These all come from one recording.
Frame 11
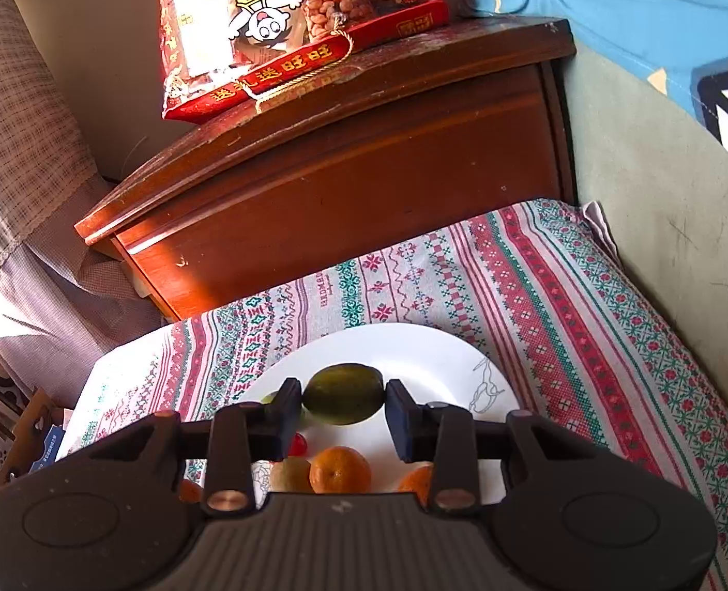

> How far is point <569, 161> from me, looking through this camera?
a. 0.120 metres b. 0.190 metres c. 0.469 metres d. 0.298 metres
d.
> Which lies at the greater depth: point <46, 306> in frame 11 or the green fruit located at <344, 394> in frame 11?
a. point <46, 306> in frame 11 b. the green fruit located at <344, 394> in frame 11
a.
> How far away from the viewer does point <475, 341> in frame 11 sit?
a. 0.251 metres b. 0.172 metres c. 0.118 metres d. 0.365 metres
a.
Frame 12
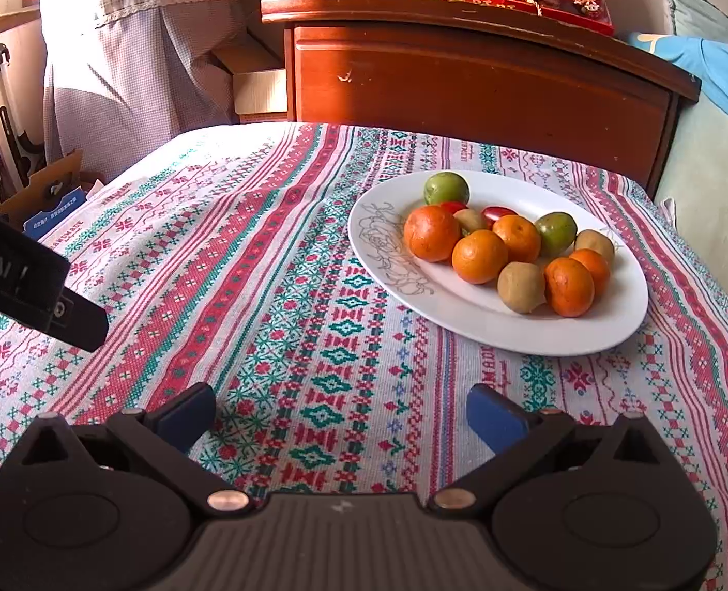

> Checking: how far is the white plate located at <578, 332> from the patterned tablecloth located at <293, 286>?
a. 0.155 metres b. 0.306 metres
a.
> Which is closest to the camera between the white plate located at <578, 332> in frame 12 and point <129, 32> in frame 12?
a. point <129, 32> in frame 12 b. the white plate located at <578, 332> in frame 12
b.
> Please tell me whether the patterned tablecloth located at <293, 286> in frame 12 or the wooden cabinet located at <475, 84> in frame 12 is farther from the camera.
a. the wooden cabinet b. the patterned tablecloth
a.
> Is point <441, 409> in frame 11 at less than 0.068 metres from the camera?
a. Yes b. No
b.
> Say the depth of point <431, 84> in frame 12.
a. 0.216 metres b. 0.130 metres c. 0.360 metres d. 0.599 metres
c.
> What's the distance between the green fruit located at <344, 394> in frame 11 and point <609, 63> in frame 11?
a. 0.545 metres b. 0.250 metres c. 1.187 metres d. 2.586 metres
b.
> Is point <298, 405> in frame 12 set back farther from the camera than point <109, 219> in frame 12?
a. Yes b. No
b.
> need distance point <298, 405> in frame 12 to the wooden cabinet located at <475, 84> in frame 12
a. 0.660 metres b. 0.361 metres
b.
